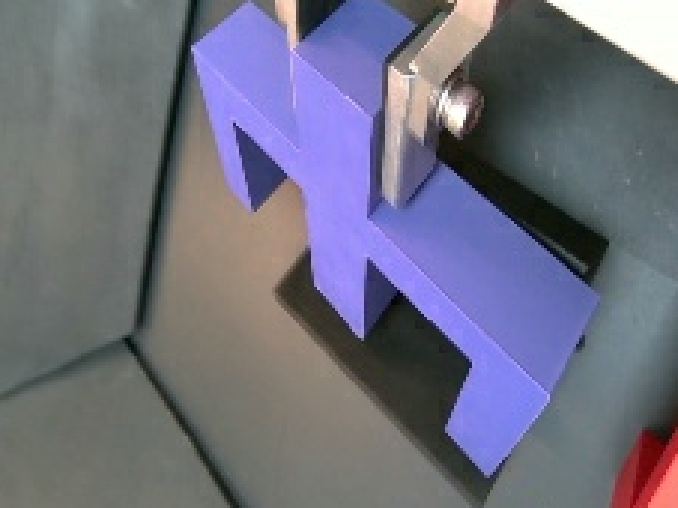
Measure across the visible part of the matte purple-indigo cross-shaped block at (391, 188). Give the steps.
Real span ≈ 15.4 cm
Edge pixels: (238, 12), (558, 380)
Apparent span = √((558 − 238)² + (380 − 12)²) = 488 px
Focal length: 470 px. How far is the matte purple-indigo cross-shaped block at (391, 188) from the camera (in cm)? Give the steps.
Depth = focal length × real span / apparent span = 470 × 15.4 / 488 = 14.8 cm
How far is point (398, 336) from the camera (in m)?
0.214
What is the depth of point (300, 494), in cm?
28.8
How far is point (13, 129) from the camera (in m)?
0.322
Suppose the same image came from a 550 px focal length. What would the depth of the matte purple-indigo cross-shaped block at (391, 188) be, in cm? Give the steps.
Depth = focal length × real span / apparent span = 550 × 15.4 / 488 = 17.4 cm
